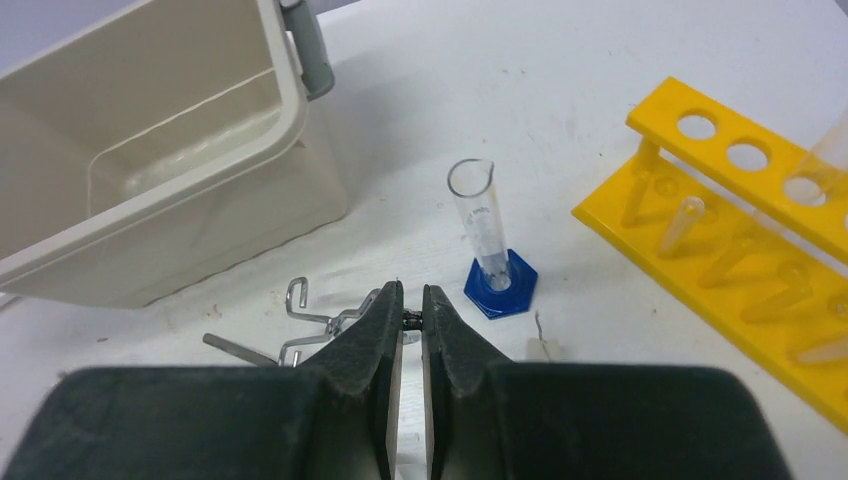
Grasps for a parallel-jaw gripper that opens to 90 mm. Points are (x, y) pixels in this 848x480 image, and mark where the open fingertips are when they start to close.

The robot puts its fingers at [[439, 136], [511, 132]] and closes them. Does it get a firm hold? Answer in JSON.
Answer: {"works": false, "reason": "misses"}

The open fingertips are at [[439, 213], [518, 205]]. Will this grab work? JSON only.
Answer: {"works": true}

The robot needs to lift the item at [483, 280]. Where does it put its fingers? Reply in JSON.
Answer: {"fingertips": [[438, 220], [518, 196]]}

